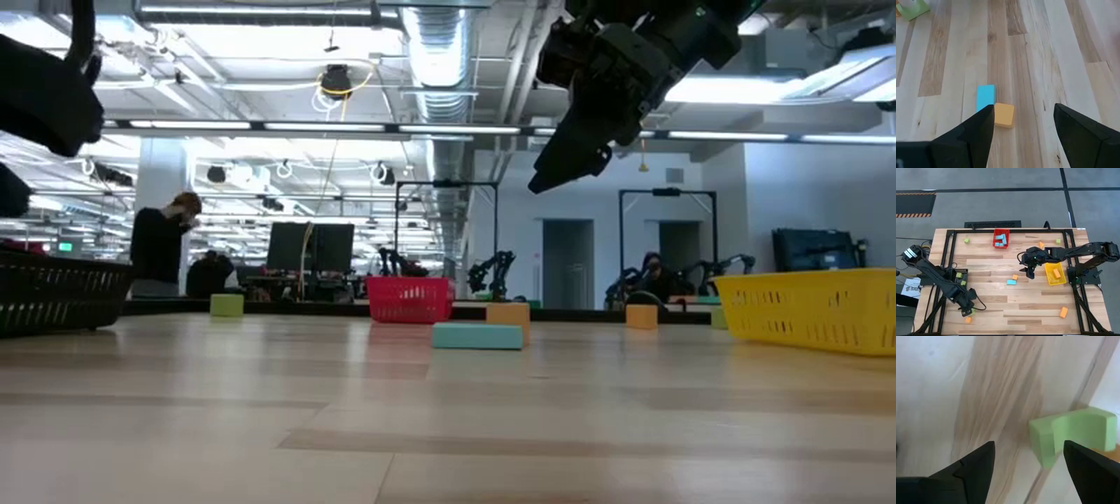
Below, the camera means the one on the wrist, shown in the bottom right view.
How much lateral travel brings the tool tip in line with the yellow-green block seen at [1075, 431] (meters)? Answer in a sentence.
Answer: Laterally, the yellow-green block seen at [1075, 431] lies away from the gripper tips by 0.040m right.
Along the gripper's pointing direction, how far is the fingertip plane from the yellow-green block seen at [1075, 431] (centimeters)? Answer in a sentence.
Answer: Ignoring sideways offset, the yellow-green block seen at [1075, 431] is ahead of the fingertips along the gripper's axis by 2.0cm.
